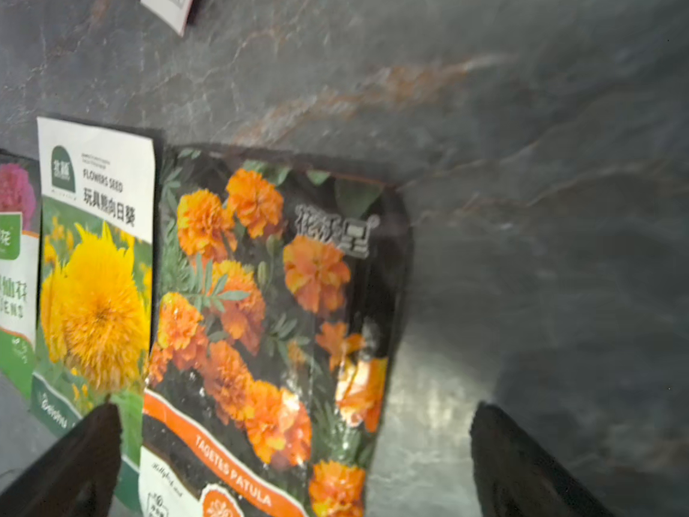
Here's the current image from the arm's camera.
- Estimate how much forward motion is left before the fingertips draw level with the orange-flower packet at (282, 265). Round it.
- Around 5 cm.
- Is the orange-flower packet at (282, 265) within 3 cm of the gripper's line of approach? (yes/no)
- Yes.
